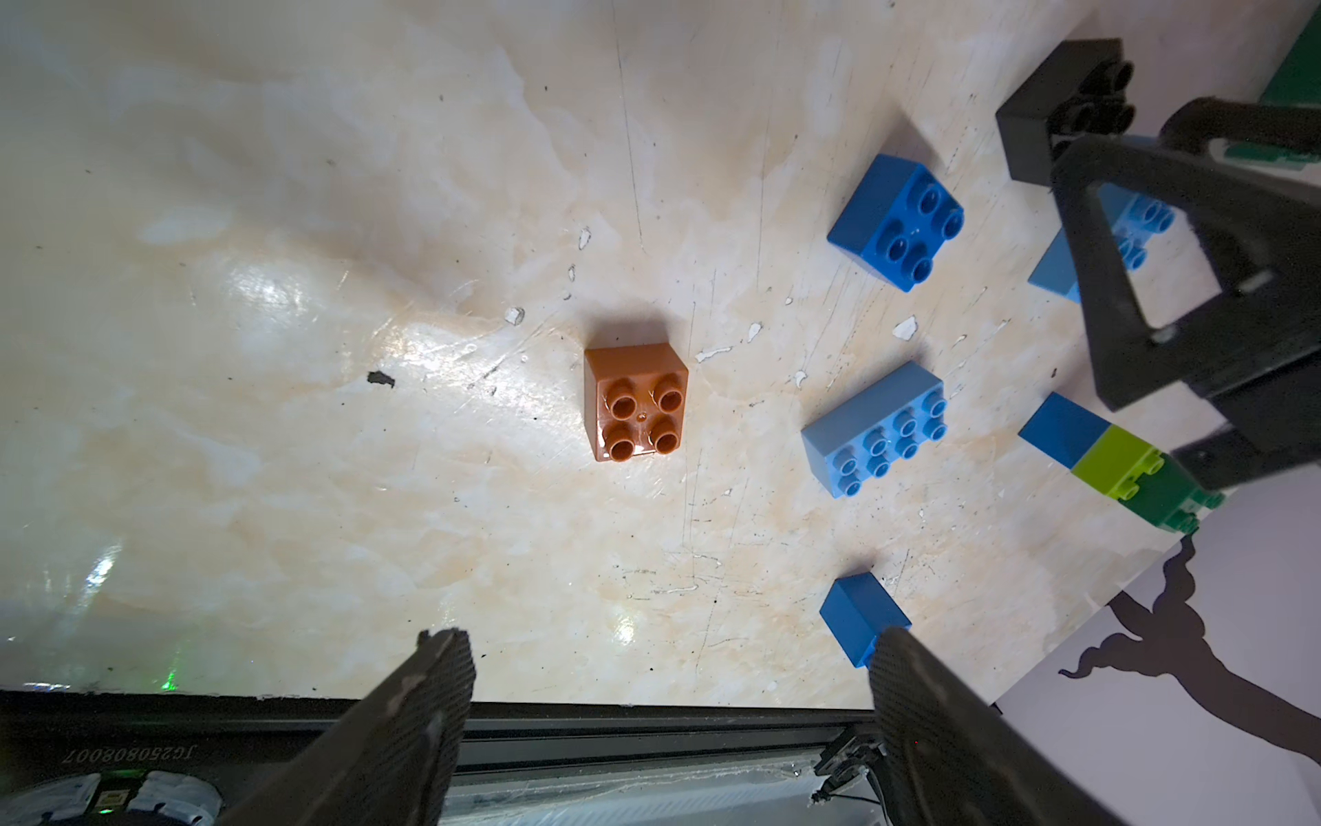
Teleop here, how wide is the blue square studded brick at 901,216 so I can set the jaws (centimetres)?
It measures about 3.5 centimetres.
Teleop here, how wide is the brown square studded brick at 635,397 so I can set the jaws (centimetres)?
It measures about 3.3 centimetres.
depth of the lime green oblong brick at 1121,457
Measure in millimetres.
The lime green oblong brick at 1121,457 sits about 238 millimetres away.
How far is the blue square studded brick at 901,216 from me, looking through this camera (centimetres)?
15.2 centimetres, roughly.
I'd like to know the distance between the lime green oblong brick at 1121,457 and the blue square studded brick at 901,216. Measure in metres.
That's roughly 0.199 metres.
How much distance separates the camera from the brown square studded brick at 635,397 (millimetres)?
Around 145 millimetres.
